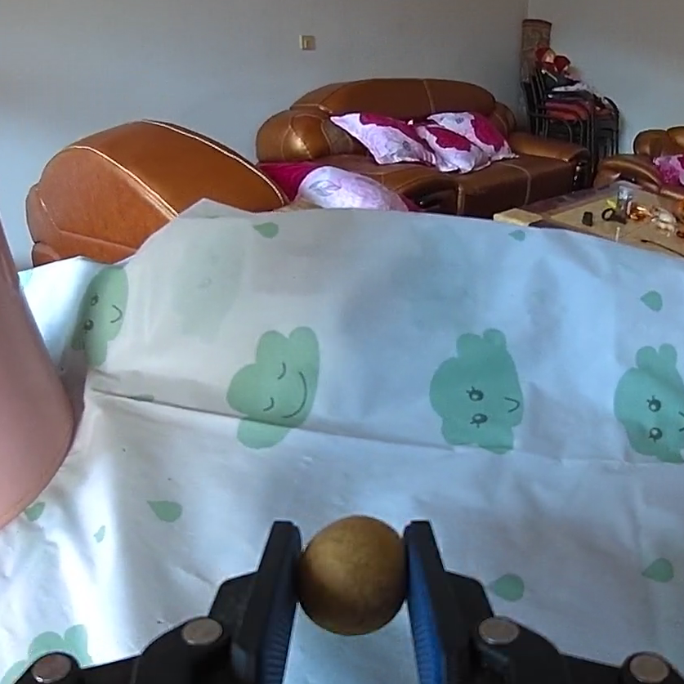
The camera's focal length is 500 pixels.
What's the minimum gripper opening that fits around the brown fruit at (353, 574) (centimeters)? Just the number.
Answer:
2.3
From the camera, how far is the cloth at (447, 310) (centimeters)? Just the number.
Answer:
23.9
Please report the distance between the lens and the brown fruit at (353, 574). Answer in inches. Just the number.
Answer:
4.0
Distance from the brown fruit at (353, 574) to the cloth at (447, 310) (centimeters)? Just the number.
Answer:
16.8
